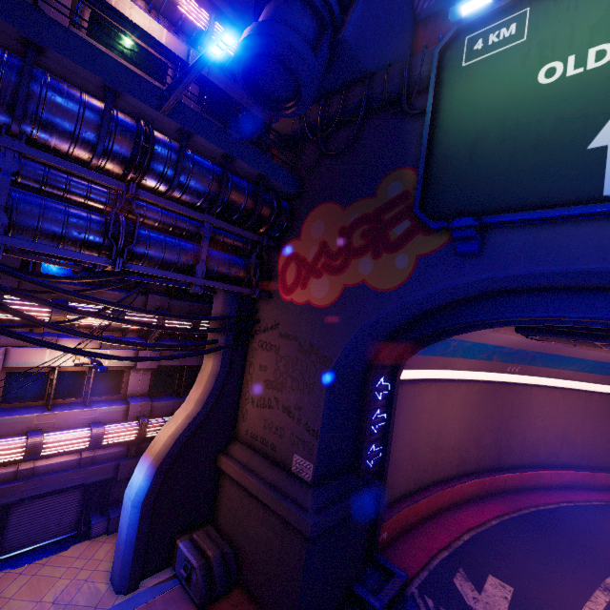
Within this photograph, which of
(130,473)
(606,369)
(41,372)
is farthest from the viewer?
(606,369)

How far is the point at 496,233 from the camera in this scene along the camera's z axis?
7.64 metres

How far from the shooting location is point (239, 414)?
13.4 metres

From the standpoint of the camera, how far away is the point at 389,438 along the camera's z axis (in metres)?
13.6

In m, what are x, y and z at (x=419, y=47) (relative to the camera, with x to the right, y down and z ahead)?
(4.57, -10.27, 12.15)

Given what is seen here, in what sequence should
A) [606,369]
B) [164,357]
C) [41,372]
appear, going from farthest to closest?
[606,369]
[41,372]
[164,357]

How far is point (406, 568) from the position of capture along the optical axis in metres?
13.3

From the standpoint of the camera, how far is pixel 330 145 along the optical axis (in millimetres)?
11891

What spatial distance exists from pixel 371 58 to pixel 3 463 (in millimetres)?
18788

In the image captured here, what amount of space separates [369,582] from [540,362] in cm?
1965

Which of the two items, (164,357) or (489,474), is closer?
(164,357)

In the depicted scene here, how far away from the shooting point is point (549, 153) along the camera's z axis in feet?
21.6

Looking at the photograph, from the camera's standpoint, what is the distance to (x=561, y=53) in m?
6.68

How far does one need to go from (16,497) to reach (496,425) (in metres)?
26.6

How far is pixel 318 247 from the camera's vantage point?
11.6 metres

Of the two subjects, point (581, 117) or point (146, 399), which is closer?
point (581, 117)

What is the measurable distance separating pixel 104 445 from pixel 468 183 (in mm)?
16176

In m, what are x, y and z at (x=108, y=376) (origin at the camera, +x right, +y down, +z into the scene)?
(-8.38, 3.02, 12.99)

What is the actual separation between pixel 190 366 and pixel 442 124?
14.4 metres

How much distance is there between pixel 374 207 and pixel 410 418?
39.3ft

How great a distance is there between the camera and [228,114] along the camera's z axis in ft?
53.2

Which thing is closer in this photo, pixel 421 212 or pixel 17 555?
pixel 421 212

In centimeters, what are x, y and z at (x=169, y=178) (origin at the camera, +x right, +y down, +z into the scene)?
(-411, -382, 923)
